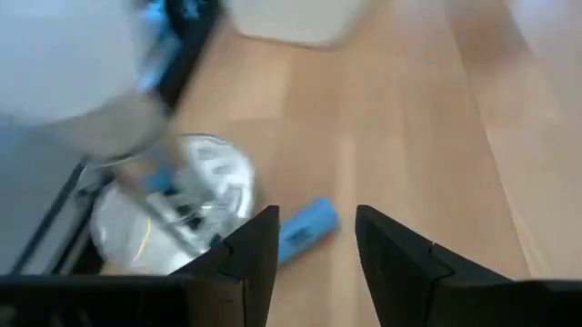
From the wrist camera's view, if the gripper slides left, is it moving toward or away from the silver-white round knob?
Toward
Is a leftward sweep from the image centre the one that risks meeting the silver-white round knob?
Yes
